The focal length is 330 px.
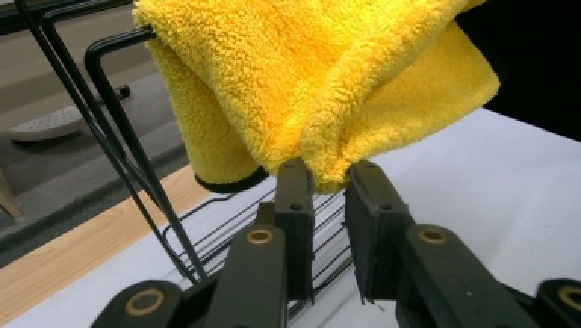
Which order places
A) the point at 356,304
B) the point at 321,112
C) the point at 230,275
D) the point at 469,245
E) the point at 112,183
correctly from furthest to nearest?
the point at 112,183
the point at 469,245
the point at 356,304
the point at 321,112
the point at 230,275

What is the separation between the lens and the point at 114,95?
10.7cm

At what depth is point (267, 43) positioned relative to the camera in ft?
0.343

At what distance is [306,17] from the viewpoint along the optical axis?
0.113 meters

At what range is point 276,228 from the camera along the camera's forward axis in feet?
0.235

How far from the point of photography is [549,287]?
5.6 cm

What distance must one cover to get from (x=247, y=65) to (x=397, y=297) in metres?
0.076

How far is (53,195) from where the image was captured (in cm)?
132.0

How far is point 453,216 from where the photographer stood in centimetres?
36.7

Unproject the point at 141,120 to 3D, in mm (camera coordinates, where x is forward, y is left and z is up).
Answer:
(1692, 764, 225)

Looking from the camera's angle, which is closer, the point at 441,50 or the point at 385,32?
the point at 385,32

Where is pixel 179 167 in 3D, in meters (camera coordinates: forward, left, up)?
(1.412, 0.476, -0.013)

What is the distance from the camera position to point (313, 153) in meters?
0.108

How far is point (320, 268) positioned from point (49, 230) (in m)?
1.259

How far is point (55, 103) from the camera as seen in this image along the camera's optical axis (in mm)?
1179

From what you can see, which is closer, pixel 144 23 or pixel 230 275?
pixel 230 275

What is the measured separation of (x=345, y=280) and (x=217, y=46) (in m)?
0.278

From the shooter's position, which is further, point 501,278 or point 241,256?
point 501,278

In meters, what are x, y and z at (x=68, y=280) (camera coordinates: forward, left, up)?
(0.354, 0.239, -0.126)

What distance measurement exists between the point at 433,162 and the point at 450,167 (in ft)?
0.069

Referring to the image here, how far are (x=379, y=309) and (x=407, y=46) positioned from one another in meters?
0.262

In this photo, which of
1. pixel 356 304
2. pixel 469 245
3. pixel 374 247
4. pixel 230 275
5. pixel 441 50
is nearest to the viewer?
pixel 230 275

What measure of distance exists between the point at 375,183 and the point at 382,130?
33 millimetres
